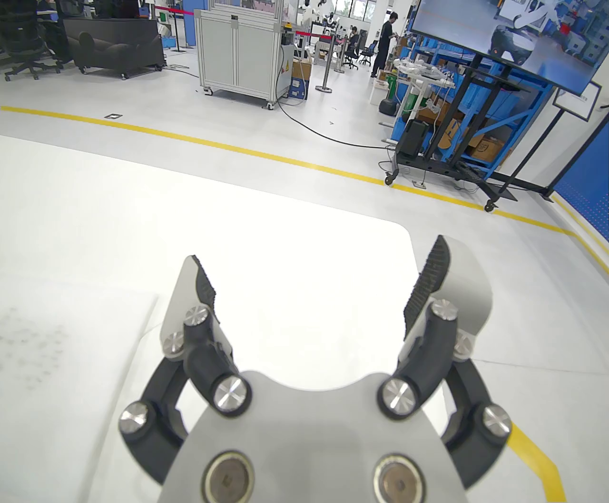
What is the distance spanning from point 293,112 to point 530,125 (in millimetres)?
2561

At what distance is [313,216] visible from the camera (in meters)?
0.422

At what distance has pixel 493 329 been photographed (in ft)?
3.675

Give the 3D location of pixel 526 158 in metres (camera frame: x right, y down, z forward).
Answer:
(2.054, -0.741, 2.073)

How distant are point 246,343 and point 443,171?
7.852ft

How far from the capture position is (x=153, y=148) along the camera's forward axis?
5.837 ft

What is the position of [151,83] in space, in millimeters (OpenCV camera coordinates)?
(-2144, -2064, 2870)

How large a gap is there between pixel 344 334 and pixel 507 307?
4.808ft

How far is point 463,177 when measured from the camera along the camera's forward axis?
2.105 meters

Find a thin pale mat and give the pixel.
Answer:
(57, 333)

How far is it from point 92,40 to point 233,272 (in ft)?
13.961

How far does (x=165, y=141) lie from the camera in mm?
1885

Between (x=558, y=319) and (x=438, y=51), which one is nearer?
(x=558, y=319)

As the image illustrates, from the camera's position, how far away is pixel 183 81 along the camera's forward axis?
3.101 meters

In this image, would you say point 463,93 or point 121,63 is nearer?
point 463,93

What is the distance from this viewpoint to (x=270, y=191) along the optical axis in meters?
1.652

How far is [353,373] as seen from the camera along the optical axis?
249 millimetres

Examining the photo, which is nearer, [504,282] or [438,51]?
[504,282]
